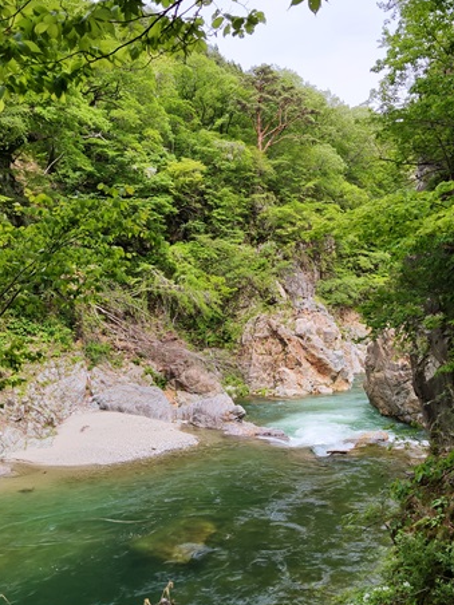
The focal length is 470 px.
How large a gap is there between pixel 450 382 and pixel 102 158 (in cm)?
1801

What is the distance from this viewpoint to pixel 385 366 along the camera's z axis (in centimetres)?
1540

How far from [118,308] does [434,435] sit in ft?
46.2

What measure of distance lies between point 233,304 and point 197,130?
10473mm

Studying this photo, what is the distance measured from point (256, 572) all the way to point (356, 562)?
1368 millimetres

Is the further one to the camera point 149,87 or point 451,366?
point 149,87

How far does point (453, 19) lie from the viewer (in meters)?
6.14

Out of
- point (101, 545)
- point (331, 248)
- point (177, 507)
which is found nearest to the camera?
point (101, 545)

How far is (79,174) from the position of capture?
60.4ft

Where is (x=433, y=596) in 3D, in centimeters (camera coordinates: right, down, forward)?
(176, 251, 385)

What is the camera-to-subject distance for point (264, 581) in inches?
234

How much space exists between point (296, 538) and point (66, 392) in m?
8.99

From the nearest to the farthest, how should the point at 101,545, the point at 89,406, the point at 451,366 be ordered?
1. the point at 451,366
2. the point at 101,545
3. the point at 89,406

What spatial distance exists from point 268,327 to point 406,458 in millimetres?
11993

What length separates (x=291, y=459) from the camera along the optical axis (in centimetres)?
1139

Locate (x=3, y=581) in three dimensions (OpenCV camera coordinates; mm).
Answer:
(-2931, 3668, 6102)

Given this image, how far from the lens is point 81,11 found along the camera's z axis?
6.10 ft

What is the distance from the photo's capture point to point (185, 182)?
2323 cm

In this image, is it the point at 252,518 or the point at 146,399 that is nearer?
the point at 252,518

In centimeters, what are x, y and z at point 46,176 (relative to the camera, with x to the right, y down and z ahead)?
(-659, -460, 1751)

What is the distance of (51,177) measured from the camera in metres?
18.1

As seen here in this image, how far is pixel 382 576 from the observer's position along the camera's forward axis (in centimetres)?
480

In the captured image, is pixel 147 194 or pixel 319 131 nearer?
pixel 147 194
